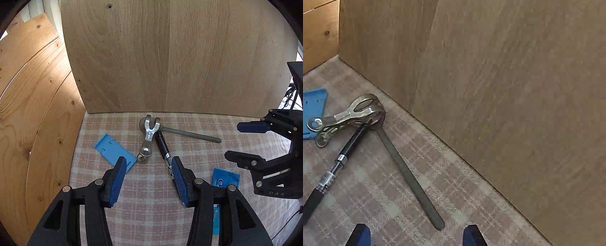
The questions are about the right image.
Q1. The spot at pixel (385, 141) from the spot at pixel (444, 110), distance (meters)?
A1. Best guess: 0.066 meters.

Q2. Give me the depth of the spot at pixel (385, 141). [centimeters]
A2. It's about 21.1 centimeters away.

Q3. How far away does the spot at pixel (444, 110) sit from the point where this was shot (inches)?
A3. Roughly 8.2 inches from the viewpoint.

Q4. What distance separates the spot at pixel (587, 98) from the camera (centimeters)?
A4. Looks like 12.5 centimeters.

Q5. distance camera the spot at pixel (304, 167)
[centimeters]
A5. I'd estimate 18.2 centimeters.

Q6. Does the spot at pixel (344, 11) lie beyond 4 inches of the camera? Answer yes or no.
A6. yes

